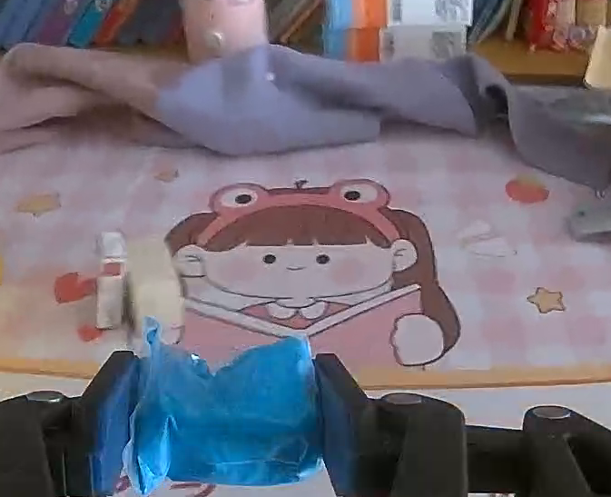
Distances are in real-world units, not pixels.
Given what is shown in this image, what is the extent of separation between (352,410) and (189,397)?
3.5 cm

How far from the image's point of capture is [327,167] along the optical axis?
0.581 meters

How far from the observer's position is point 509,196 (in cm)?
53.7

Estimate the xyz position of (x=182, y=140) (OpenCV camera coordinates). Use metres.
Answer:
(-0.111, -0.098, 0.605)

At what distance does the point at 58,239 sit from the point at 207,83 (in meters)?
0.191

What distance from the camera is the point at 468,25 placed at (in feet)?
2.138

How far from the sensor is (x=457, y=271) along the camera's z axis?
46.3 cm

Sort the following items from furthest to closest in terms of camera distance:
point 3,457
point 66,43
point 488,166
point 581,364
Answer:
point 66,43, point 488,166, point 581,364, point 3,457

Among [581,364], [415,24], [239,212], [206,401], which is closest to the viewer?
[206,401]

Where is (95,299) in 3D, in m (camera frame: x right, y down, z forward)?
(-0.141, 0.035, 0.443)

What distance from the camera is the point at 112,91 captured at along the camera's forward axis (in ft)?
1.939

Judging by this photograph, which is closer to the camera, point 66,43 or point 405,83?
point 405,83

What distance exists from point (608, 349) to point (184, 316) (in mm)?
271

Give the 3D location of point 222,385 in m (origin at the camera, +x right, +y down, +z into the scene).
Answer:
(-0.015, 0.026, 0.126)

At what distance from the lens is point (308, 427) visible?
11.9cm

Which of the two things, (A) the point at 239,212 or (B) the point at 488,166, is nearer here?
(A) the point at 239,212

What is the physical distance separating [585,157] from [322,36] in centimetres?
29.2

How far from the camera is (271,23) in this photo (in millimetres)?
697

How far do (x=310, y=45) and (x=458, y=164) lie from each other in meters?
0.229

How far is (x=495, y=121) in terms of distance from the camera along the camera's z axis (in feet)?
2.075

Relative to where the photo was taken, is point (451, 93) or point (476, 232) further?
point (451, 93)

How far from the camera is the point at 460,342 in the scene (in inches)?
15.97

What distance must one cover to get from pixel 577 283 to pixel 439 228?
11.3 cm
